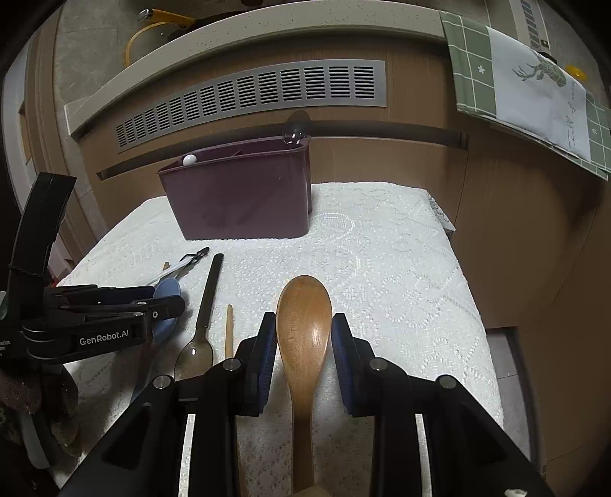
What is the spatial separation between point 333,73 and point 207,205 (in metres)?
0.268

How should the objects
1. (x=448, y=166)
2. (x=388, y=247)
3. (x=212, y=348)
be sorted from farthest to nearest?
(x=448, y=166) > (x=388, y=247) > (x=212, y=348)

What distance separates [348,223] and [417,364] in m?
0.192

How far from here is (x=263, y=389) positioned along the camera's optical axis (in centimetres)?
7.7

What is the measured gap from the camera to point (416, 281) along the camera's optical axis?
20.2cm

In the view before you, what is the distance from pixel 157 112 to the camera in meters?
0.334

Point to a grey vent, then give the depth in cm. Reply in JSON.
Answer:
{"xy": [248, 96], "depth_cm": 31.1}

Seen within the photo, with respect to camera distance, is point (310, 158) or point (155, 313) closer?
point (155, 313)

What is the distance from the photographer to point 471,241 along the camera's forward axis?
15.58 inches

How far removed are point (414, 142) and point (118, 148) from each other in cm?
63.6

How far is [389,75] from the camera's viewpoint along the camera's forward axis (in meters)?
0.256

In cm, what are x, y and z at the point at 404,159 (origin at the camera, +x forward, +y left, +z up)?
(33.7, -16.6, 16.4)

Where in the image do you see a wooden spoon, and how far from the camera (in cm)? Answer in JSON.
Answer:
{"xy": [304, 325], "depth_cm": 11.5}

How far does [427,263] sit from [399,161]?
0.210 m

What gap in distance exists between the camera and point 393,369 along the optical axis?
0.075 metres

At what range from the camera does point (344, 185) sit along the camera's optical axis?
14.66 inches

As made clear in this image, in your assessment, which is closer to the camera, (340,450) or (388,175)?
(340,450)

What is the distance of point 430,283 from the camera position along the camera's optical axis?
7.76 inches

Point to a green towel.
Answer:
(527, 88)

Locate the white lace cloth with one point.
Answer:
(382,268)

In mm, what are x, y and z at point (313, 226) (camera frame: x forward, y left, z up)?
(293, -12, 41)
